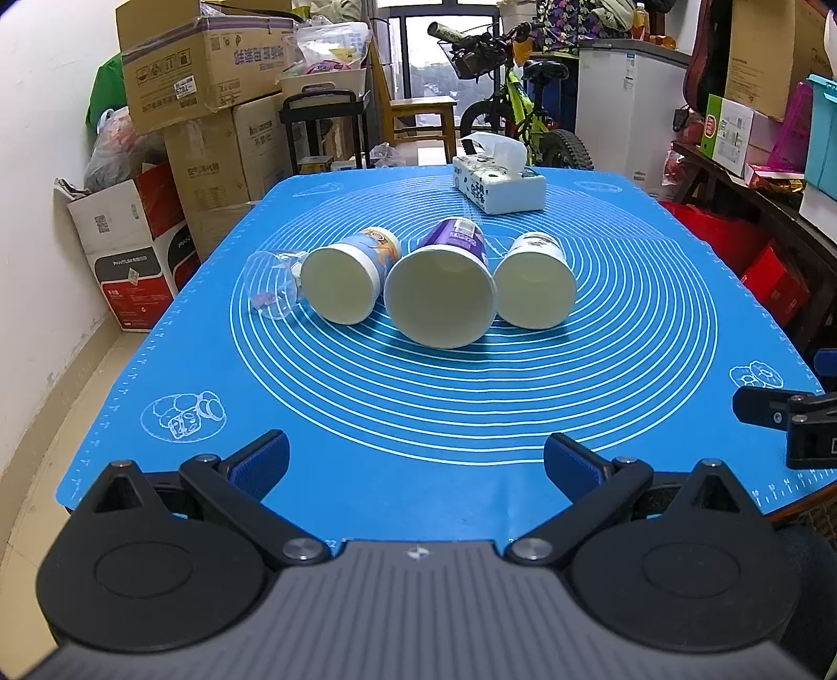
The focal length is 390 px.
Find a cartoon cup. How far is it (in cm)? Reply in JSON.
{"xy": [341, 277], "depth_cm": 29.9}
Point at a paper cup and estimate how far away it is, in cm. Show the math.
Position in the image: (440, 293)
Opposite edges: (384, 298), (490, 274)
Span in pixels = sqrt((490 - 384)**2 + (298 - 274)**2) = 109 px
Physical span ~ 7.7 cm
Distance = focal length * physical span / span in pixels = 390 * 7.7 / 109 = 27.6 cm
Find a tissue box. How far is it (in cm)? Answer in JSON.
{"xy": [501, 192], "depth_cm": 46.4}
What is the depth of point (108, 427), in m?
0.239
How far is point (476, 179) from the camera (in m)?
0.483
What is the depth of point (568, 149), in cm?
77.2
